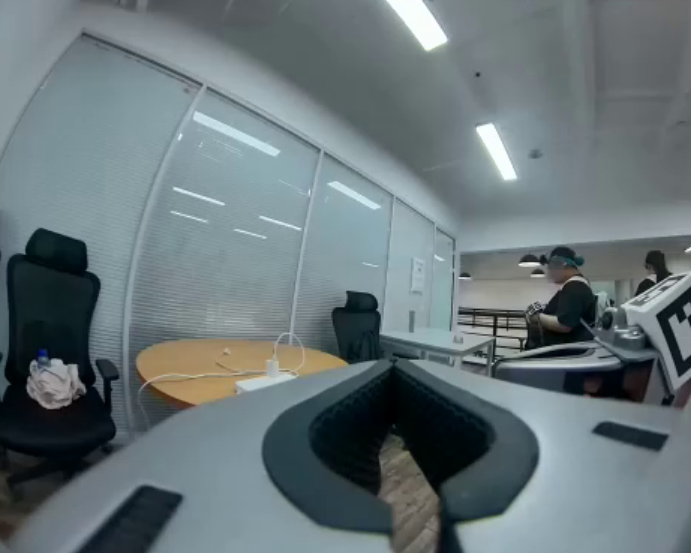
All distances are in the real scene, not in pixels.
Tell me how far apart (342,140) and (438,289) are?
2514 millimetres

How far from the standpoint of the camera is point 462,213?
390.9cm

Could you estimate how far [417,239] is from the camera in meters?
2.898

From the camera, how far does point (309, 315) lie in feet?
6.038

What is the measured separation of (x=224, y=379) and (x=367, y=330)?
3.980 feet

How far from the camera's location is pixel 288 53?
1.552 metres

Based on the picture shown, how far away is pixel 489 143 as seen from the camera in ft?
5.961

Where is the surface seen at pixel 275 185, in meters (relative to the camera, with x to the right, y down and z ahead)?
(-0.550, -0.677, 1.631)

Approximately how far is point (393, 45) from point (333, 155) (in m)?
1.410

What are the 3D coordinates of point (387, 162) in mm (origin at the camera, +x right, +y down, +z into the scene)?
(476, -1382, 2486)

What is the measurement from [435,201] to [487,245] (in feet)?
4.203

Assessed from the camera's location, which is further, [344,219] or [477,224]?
[477,224]

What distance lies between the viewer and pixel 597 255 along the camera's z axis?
114.77 inches

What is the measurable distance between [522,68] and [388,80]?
5.093 ft

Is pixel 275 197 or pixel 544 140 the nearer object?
pixel 275 197

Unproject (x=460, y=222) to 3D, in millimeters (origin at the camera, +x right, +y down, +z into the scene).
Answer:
(2218, -1033, 3898)

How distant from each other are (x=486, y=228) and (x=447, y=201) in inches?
35.50

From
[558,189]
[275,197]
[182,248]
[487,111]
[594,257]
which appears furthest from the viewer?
[594,257]

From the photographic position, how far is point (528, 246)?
115.91 inches

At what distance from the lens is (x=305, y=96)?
67.87 inches

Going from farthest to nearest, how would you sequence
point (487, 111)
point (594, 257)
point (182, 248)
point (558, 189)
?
point (594, 257) → point (558, 189) → point (487, 111) → point (182, 248)

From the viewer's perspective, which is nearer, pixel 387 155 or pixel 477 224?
pixel 387 155

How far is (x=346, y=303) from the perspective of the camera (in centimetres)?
180.9
